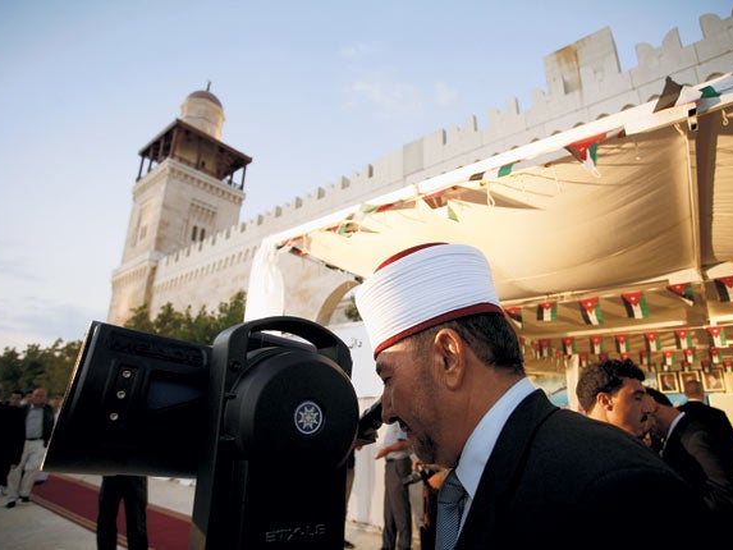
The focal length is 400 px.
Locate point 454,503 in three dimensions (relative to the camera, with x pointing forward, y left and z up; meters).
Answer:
(0.97, -0.21, -0.56)

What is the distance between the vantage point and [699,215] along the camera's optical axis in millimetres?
3654

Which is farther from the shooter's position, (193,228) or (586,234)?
(193,228)

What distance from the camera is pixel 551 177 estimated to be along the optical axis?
335 centimetres

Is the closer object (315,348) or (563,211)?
(315,348)

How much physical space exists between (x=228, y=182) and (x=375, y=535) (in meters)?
36.9

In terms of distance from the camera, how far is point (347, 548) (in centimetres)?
467

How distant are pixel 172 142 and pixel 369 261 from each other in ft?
114

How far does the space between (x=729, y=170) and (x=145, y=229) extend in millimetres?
36918

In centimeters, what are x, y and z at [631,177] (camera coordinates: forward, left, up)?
(327, -216, 80)

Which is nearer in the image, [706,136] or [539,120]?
[706,136]

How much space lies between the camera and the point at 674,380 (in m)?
14.0

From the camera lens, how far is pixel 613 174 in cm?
325

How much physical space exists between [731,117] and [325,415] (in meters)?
3.27

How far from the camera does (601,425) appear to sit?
2.42ft

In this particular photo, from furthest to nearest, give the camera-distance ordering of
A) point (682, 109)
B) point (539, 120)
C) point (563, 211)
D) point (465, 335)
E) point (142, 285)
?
1. point (142, 285)
2. point (539, 120)
3. point (563, 211)
4. point (682, 109)
5. point (465, 335)

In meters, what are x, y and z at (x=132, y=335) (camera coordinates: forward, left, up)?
(0.78, 0.46, -0.12)

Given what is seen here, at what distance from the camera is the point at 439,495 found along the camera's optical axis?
1.00 meters

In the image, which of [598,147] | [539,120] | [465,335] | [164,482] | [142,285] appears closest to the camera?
[465,335]

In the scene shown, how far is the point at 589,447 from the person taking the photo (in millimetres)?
647

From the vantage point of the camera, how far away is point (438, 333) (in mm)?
995

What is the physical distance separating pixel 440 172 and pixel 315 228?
34.6ft

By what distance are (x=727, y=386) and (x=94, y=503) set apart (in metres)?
18.9
